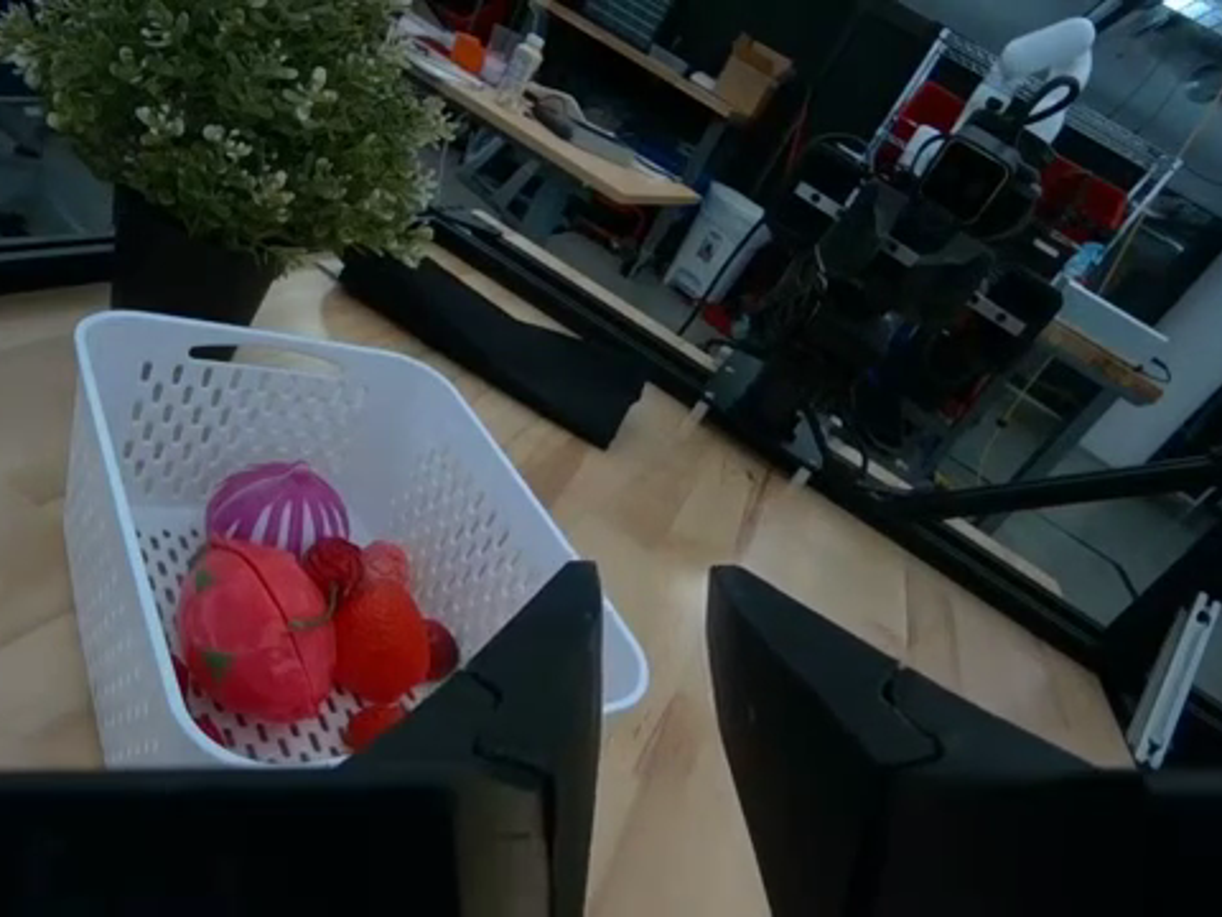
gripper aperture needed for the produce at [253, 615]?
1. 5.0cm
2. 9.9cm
1
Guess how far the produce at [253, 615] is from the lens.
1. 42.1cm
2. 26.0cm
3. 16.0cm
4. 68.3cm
2
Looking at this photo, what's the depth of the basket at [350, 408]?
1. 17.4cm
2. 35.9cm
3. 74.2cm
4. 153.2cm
2
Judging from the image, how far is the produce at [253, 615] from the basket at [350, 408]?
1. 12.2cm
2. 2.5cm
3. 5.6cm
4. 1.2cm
1
